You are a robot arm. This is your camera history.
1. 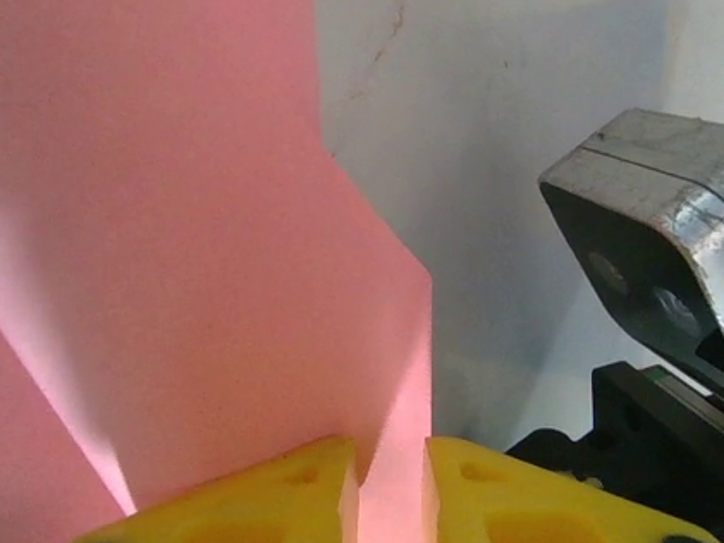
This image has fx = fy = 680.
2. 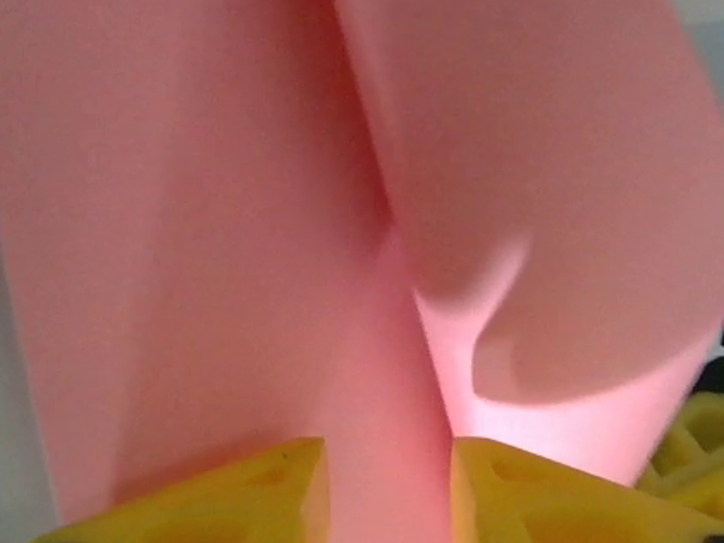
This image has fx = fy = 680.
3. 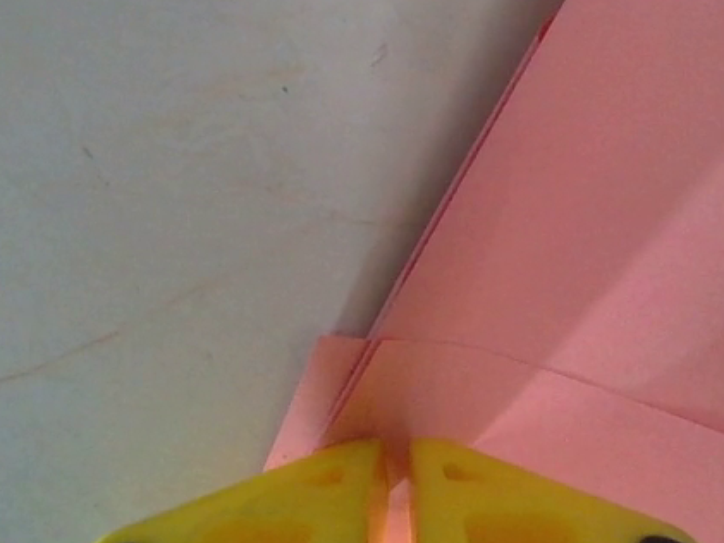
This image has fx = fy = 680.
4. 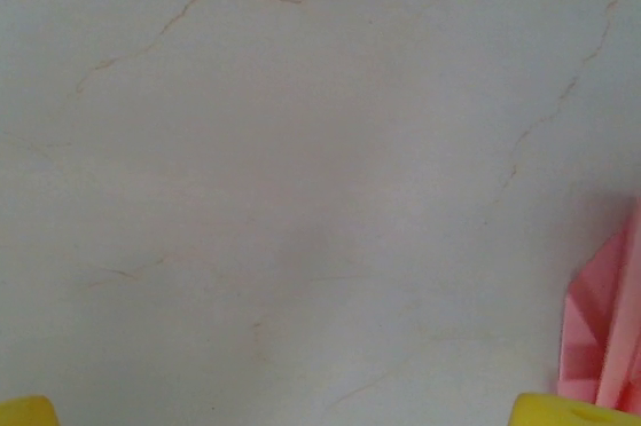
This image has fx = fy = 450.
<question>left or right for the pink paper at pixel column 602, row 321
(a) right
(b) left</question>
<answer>a</answer>
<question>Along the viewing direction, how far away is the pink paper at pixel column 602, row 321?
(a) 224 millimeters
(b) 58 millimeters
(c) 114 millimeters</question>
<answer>a</answer>
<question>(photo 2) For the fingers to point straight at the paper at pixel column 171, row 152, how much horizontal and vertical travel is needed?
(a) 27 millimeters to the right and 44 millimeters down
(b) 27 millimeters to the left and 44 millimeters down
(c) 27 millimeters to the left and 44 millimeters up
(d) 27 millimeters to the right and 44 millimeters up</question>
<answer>c</answer>
